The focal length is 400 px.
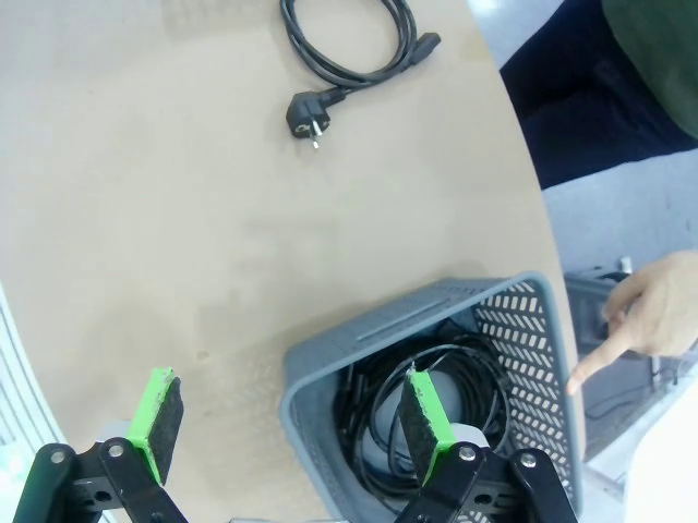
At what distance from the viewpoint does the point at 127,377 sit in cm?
32.9

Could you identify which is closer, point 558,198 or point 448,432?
point 448,432

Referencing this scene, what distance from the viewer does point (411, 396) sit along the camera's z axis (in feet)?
0.387

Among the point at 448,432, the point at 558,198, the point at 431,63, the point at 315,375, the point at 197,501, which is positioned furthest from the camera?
the point at 558,198

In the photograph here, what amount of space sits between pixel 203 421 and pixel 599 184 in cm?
177.0

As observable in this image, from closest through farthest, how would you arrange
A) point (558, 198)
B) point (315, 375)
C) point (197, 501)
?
point (315, 375)
point (197, 501)
point (558, 198)

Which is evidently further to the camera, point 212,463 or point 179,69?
point 212,463

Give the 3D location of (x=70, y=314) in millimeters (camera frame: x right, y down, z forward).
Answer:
(-267, 41, 314)

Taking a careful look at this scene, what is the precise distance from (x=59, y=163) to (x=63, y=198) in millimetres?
36

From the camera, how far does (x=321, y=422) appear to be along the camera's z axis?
0.369 m

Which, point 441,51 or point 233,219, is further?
point 441,51

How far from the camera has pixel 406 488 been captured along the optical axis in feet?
1.233

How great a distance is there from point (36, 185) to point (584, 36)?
80.2 cm

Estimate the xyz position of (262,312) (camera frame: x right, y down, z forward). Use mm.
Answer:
(-80, 37, 358)

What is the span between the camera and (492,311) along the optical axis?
1.217 ft

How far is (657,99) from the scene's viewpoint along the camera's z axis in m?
0.425

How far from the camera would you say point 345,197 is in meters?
0.372

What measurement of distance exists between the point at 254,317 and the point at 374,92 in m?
0.251

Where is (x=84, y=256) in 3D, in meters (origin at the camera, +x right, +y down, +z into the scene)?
(-0.248, -0.014, 0.316)

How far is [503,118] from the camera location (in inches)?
16.11

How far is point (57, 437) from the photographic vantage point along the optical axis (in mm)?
310

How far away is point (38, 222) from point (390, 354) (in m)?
0.370

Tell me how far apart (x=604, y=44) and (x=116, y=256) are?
2.400ft
